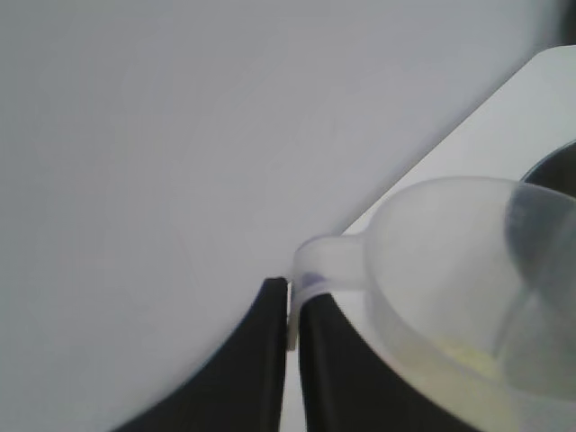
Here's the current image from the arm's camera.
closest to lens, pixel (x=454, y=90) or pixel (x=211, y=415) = pixel (x=211, y=415)
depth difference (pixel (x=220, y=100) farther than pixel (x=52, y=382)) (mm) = 48
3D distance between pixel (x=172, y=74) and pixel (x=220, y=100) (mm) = 43
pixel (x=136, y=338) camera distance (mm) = 339
